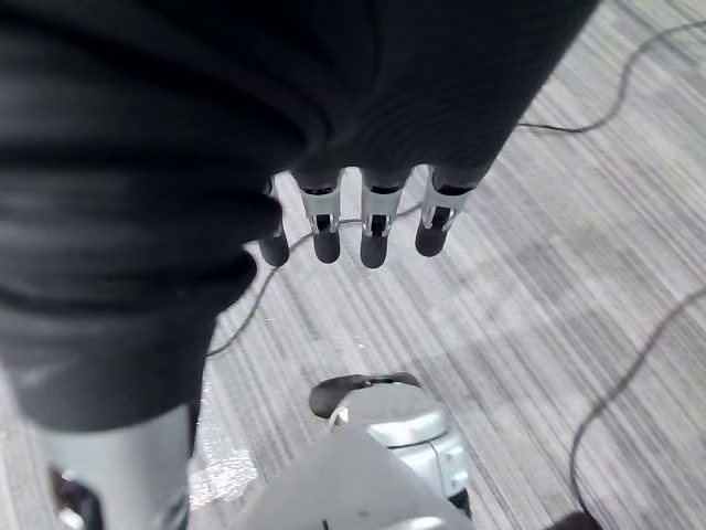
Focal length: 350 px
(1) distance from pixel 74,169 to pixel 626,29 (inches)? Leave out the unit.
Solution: 42.2
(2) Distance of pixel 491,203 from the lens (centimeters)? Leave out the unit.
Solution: 65.8
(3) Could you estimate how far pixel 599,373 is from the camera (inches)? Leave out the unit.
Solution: 22.1
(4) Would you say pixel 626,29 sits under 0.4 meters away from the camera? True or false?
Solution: False
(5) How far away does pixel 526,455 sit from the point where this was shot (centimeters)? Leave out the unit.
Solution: 54.4
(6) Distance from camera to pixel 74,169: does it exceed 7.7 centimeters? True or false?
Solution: False
